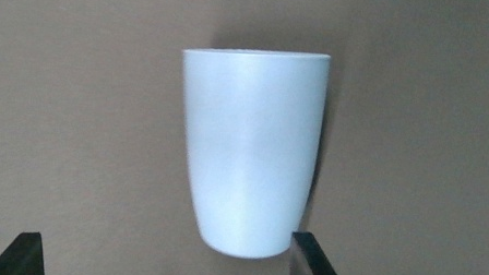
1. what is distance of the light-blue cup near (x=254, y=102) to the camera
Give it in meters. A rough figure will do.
0.20m
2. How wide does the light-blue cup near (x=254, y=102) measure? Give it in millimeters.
68mm
